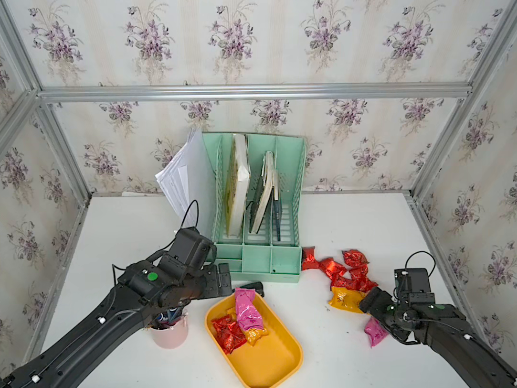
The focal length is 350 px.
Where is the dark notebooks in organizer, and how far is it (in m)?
(266, 191), 0.978 m
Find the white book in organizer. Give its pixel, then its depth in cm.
(239, 170), 90.9 cm
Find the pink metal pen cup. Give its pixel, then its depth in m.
(170, 335), 0.883 m
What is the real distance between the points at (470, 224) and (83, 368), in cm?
107.1
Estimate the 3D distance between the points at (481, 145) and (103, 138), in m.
1.12
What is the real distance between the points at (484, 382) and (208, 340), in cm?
55.3
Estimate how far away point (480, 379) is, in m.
0.49
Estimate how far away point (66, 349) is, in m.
0.44
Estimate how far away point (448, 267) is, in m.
1.11
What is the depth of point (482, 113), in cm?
97.3
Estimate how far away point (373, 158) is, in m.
1.19
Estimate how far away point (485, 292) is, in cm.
95.8
